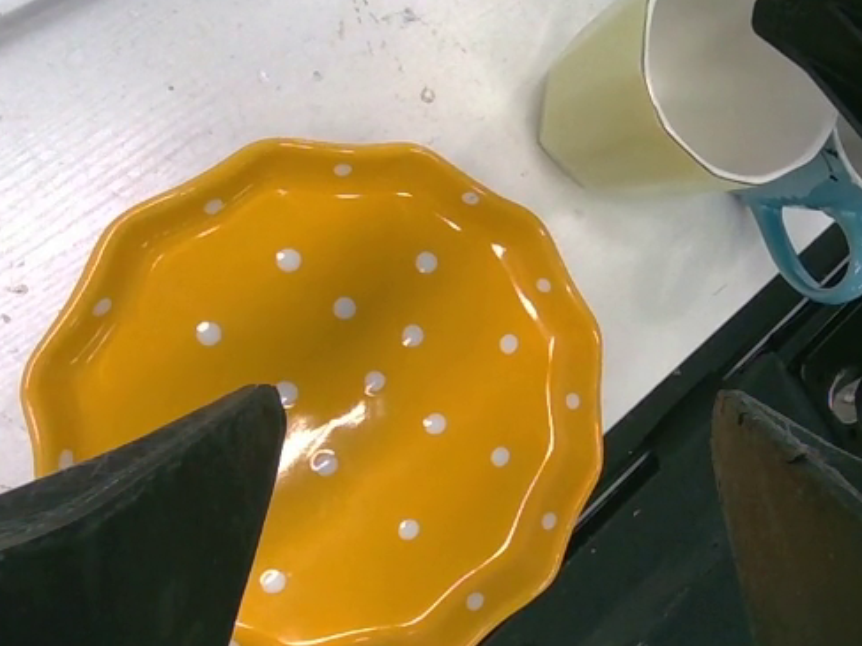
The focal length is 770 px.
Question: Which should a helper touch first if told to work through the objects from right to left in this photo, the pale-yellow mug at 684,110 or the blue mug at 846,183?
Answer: the blue mug

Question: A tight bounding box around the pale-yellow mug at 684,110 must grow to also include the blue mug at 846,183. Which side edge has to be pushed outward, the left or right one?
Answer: right

